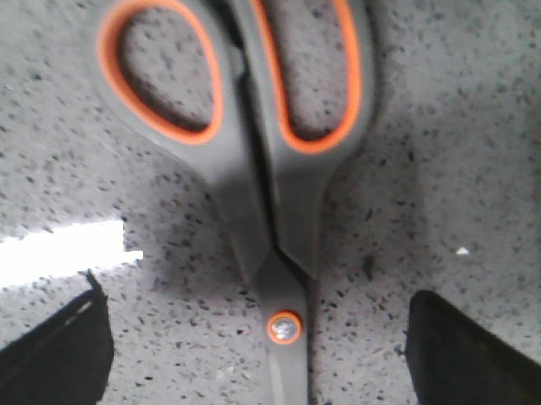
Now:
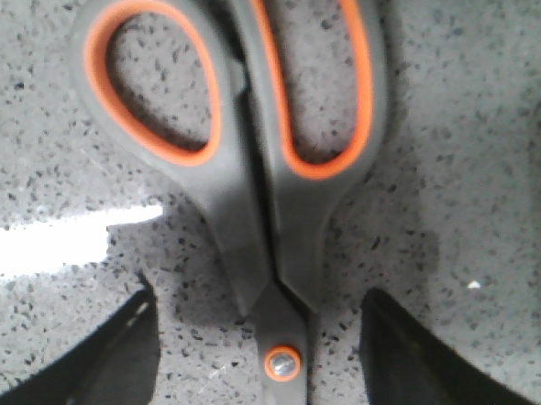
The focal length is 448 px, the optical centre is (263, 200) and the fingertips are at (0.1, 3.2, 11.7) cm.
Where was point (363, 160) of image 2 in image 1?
[354, 135]
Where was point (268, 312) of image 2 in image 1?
[269, 280]
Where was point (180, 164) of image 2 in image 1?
[185, 143]
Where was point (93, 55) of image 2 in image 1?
[104, 46]
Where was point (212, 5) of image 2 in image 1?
out of view
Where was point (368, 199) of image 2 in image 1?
[360, 173]
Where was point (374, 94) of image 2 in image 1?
[362, 75]
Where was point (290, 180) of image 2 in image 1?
[286, 154]
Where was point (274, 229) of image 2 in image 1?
[273, 202]
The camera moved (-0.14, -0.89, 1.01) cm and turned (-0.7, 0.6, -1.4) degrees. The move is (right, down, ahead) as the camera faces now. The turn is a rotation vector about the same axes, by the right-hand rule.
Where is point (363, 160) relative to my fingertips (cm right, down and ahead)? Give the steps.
In image 1: (354, 135)
Lens distortion: small
Corrected for the turn = (354, 135) rotated by (0.7, -0.6, 1.4) degrees = (351, 132)
Shift in y = 132 - 160 = -28 px
Pixels from centre = 132 - 200 = -68 px
Depth = (focal length · move down - pixels from centre · move ahead) / shift = (448 · (-0.89) - (-68) · 1.01) / (-28) = (-398.72 - (-68.68)) / (-28) = -330.04 / (-28) = 11.8 cm
Right of the camera = (x - centre x) · depth / focal length = (363 - 263) · 11.8 / 448 = 2.6 cm
Down from the camera = (y - centre y) · depth / focal length = (160 - 200) · 11.8 / 448 = -1.1 cm
Offset = (right, down, depth) - fingertips = (2.6, -1.1, 11.8) - (0.1, 3.2, 11.7) = (2.5, -4.3, 0.1) cm
Is that point where the fingertips would close? no
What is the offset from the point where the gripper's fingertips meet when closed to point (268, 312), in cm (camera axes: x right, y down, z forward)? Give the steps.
In image 1: (269, 280)
Lens distortion: small
Corrected for the turn = (269, 280) rotated by (0.7, -0.6, 1.4) degrees = (262, 274)
Shift in y = 274 - 312 = -38 px
Pixels from centre = 274 - 200 = 74 px
Depth = (focal length · move down - pixels from centre · move ahead) / shift = (448 · (-0.89) - 74 · 1.01) / (-38) = (-398.72 - 74.74) / (-38) = -473.46 / (-38) = 12.5 cm
Right of the camera = (x - centre x) · depth / focal length = (268 - 263) · 12.5 / 448 = 0.1 cm
Down from the camera = (y - centre y) · depth / focal length = (312 - 200) · 12.5 / 448 = 3.1 cm
Offset = (right, down, depth) - fingertips = (0.1, 3.1, 12.5) - (0.1, 3.2, 11.7) = (0.0, -0.1, 0.8) cm
Is that point where the fingertips would close? maybe
